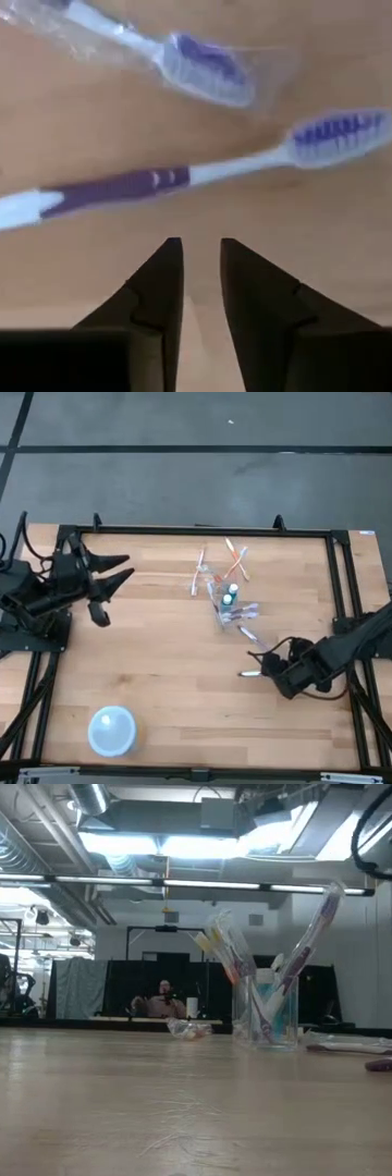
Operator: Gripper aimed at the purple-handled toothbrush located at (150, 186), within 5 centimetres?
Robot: yes
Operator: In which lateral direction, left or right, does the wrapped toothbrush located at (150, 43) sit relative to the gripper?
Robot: left
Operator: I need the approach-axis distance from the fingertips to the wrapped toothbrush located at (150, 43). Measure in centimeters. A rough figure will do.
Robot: ~3 centimetres
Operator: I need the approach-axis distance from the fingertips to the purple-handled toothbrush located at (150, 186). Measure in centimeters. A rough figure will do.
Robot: ~3 centimetres
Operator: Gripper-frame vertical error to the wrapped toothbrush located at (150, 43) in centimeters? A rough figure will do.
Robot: 6 centimetres up
